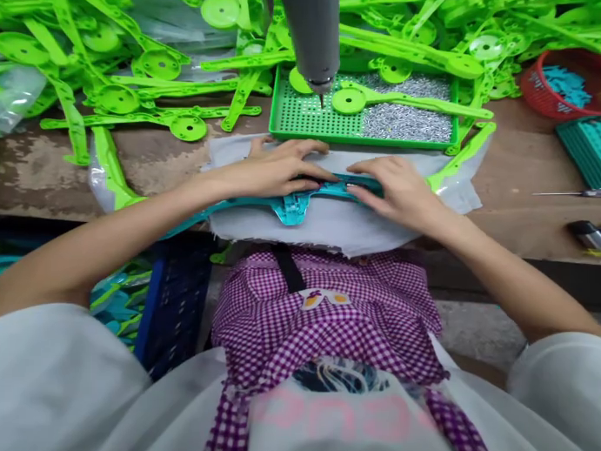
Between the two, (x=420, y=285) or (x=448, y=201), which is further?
(x=420, y=285)

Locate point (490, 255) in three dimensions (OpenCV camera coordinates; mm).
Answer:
(200, 41, 291)

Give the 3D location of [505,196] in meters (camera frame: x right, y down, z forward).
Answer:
(0.288, -0.054, 0.370)

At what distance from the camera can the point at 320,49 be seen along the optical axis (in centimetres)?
16.9

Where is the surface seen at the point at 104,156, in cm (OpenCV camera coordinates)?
(-25.0, -11.7, 35.4)

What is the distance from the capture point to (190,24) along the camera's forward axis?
31.3cm

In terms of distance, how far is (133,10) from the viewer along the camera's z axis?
0.30 m

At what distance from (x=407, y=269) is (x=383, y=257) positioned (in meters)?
0.05

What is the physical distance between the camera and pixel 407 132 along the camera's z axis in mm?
338

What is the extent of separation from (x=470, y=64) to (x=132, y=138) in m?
0.46

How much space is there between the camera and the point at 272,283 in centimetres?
41.9

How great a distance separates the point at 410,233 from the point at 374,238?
48 millimetres

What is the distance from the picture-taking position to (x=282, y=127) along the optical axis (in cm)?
35.6

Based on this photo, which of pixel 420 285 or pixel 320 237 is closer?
pixel 320 237

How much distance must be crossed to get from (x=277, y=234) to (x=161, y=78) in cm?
32.1

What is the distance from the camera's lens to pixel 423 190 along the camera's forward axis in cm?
28.7

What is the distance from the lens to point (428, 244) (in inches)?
14.56

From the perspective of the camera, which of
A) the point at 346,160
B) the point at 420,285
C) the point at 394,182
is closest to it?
the point at 394,182

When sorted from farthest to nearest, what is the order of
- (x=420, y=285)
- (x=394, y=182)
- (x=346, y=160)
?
(x=420, y=285) > (x=346, y=160) > (x=394, y=182)

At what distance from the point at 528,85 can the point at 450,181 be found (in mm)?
230

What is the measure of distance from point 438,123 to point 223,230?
340 mm

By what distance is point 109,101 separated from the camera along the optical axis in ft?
1.11

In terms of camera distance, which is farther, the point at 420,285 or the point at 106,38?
the point at 420,285
